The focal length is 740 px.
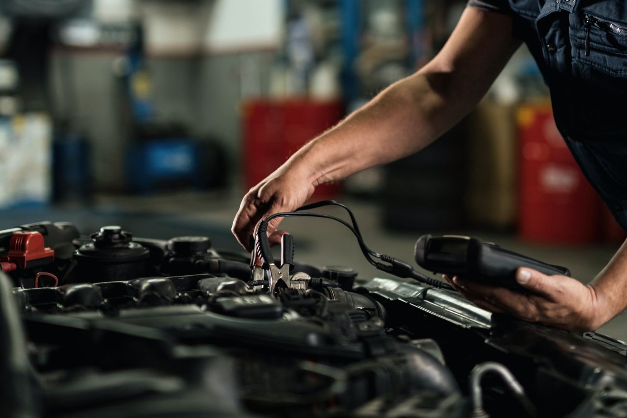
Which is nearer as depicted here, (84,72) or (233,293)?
(233,293)

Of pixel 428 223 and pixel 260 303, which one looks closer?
pixel 260 303

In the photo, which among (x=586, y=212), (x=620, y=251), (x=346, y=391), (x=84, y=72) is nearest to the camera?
(x=346, y=391)

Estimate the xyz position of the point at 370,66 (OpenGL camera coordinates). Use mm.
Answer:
(569, 1425, -7340)

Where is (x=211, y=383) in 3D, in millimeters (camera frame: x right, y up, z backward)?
(-96, -165, -693)

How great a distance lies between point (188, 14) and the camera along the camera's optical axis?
1030 centimetres

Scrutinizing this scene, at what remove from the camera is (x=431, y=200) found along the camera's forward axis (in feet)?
18.3

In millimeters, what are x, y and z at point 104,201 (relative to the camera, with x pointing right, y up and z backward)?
(-2206, 80, -7750)

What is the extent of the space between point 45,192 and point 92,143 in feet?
6.34

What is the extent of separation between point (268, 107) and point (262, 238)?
6.48 meters

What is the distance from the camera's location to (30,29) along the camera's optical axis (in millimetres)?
7172

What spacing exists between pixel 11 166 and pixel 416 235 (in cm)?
360

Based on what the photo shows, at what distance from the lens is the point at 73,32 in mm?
7191

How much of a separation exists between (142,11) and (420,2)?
445 cm

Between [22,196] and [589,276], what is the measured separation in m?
4.88

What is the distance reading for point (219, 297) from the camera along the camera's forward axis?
0.96 metres

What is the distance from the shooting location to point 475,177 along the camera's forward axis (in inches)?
228

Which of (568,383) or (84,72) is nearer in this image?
(568,383)

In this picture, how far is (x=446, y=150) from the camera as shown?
5.48m

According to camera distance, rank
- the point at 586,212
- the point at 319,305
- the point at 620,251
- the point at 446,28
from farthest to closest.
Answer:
the point at 446,28 → the point at 586,212 → the point at 620,251 → the point at 319,305

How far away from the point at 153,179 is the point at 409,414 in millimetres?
7554

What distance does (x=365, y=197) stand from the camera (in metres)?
7.52

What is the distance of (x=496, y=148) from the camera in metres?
5.64
